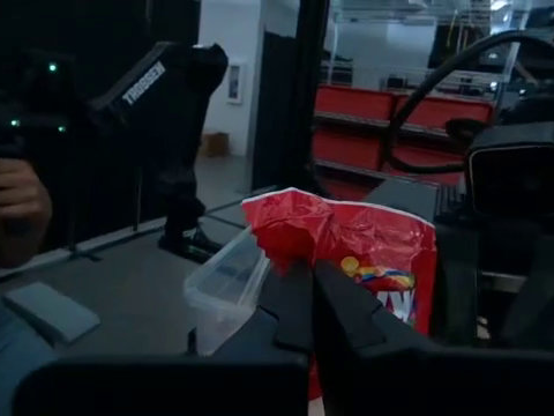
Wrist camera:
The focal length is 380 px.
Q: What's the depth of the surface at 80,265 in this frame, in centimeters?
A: Depth: 236.4cm.
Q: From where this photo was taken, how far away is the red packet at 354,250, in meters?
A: It's roughly 0.120m from the lens.
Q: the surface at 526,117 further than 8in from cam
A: Yes.
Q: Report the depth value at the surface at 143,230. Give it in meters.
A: It's about 3.048m away.
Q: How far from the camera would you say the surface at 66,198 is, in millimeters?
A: 2398mm from the camera.
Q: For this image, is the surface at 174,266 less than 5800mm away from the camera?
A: Yes.
